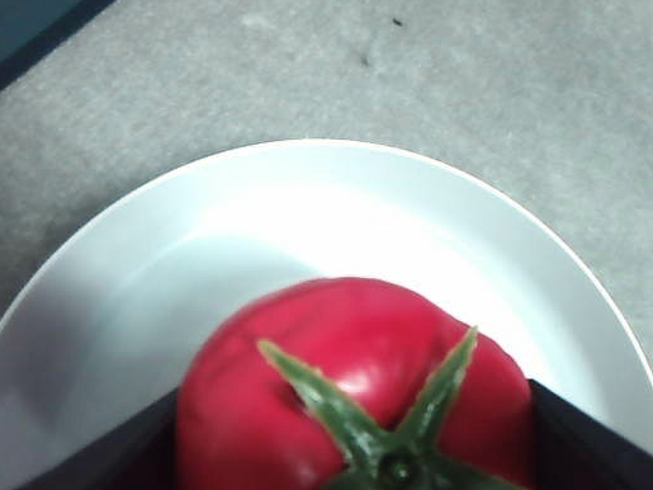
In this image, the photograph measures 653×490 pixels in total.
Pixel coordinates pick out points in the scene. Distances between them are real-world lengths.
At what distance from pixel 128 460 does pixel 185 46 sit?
5.89 inches

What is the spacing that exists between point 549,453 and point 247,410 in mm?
55

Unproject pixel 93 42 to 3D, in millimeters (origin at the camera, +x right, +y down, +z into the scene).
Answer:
(-76, -66, 196)

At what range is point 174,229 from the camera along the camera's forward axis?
16.7 cm

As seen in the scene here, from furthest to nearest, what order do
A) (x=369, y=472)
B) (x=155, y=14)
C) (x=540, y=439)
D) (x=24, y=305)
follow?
(x=155, y=14)
(x=24, y=305)
(x=540, y=439)
(x=369, y=472)

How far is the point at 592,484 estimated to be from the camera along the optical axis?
87mm

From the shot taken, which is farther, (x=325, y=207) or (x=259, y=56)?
(x=259, y=56)

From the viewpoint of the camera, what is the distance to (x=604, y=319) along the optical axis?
178mm

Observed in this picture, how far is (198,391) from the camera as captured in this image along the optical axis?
104 mm

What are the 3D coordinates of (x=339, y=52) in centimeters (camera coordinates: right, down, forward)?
(0.5, -7.1, 21.4)

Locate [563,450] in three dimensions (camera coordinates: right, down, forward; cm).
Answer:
(4.1, 3.5, 9.6)

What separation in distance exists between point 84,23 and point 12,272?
0.284ft

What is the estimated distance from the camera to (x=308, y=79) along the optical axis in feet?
0.680

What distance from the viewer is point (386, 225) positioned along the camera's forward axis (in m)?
0.186

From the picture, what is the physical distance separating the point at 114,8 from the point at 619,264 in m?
0.199

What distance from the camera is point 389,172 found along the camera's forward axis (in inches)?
7.21

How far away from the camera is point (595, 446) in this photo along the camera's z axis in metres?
0.089

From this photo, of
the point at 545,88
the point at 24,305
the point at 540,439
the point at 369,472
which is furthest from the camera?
the point at 545,88

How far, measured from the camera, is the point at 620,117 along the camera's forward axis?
23.2 cm

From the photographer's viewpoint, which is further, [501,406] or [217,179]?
[217,179]

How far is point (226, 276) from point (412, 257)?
0.195 feet

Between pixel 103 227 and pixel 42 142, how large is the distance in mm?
44

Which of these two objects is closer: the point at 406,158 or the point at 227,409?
the point at 227,409
